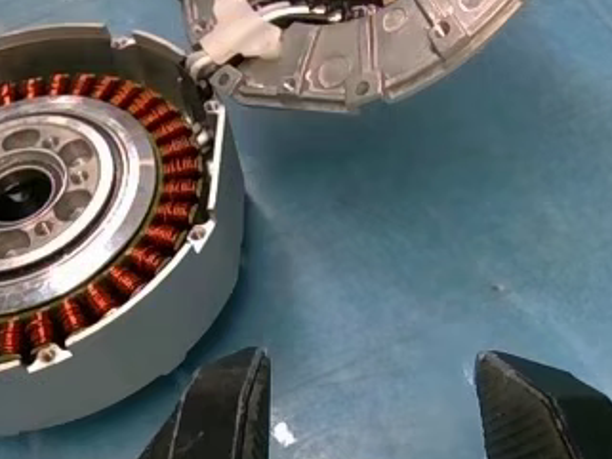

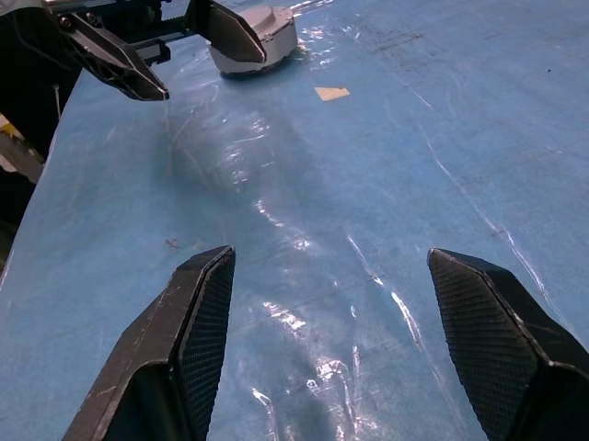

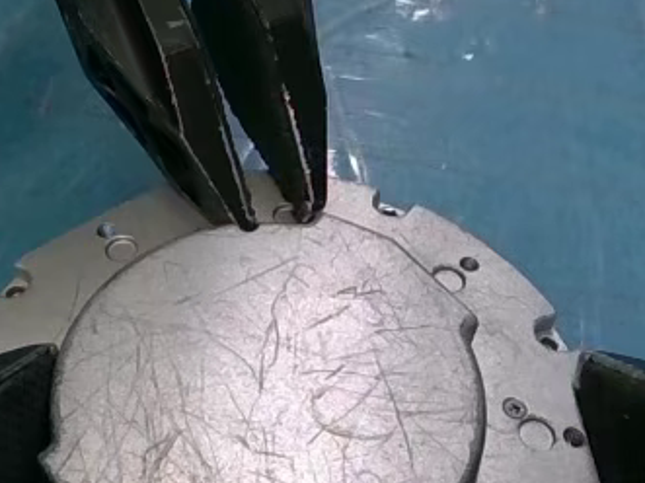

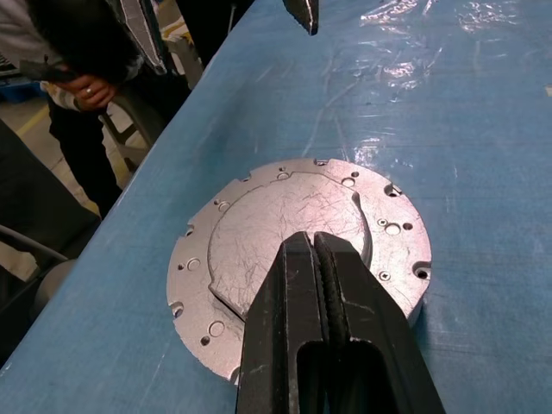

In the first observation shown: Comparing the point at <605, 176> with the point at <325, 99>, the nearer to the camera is the point at <325, 99>.
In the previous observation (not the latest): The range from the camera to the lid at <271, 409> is 88 mm.
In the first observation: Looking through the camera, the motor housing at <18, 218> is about 154 mm away.
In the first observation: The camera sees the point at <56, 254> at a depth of 140 mm.
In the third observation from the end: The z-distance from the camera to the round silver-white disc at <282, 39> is 348 mm.
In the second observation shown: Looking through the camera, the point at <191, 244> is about 238 mm away.
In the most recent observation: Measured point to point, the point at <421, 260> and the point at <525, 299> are 62 mm apart.
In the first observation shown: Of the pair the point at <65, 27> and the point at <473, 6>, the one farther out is the point at <65, 27>.
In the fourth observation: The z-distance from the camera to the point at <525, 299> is 135 mm.
